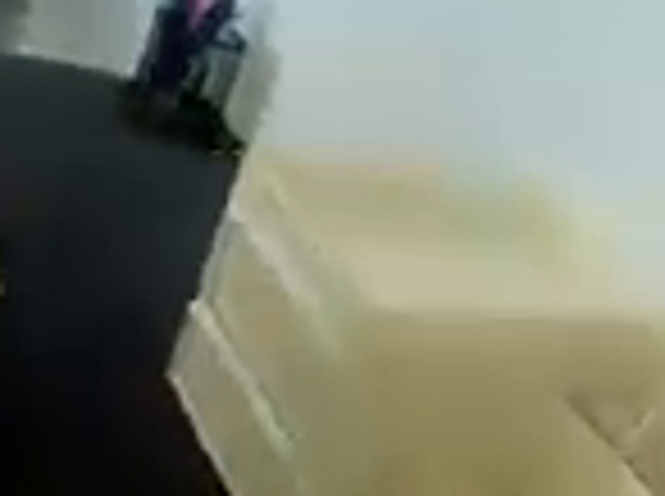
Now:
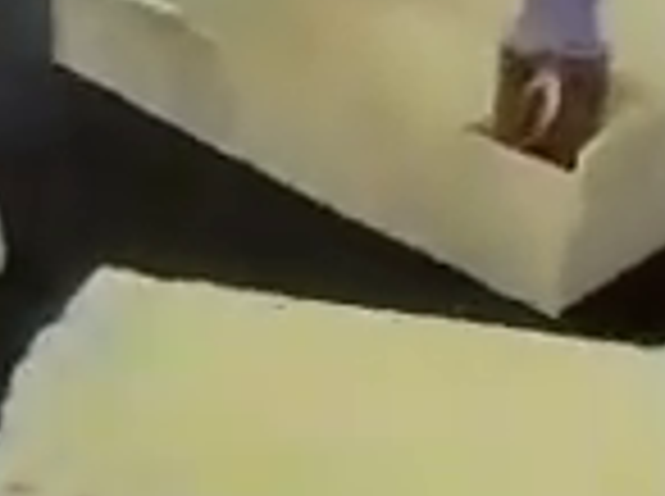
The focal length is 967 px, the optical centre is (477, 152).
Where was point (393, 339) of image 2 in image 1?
out of view
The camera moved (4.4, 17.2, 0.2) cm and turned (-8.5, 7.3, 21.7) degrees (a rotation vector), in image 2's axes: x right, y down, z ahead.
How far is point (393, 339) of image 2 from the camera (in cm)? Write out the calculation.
In image 1: out of view, so can't triangulate
Estimated depth ≈ 27.0 cm
